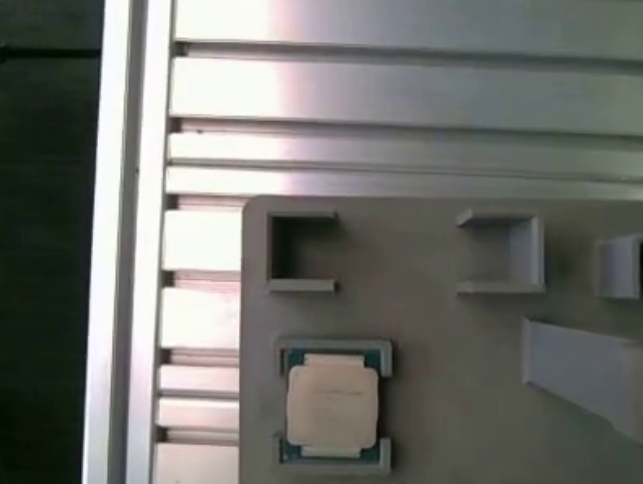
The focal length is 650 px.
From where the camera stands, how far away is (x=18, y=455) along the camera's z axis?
3.830ft

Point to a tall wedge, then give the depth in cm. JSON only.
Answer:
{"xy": [621, 374], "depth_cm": 19.2}

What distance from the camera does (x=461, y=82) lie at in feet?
1.10

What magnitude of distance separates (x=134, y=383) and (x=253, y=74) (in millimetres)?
171

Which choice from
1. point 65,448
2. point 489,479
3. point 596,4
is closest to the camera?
point 489,479

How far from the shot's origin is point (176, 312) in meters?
0.33

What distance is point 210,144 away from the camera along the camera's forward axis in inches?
13.37

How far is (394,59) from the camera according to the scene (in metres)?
0.34

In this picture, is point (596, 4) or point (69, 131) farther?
point (69, 131)

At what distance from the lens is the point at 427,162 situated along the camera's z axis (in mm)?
335

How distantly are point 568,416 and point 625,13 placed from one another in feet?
0.69

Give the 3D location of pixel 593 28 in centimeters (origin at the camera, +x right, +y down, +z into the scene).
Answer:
(14.2, -11.1, 33.5)

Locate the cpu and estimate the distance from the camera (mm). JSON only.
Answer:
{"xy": [331, 409], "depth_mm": 307}

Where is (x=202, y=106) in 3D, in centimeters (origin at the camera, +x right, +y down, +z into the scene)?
(-6.1, -7.0, 34.0)

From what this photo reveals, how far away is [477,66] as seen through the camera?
337 millimetres

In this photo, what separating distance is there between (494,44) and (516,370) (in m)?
0.17

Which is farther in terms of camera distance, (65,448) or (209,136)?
(65,448)

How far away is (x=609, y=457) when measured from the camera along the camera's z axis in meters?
0.32

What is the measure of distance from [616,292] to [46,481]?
1.15m
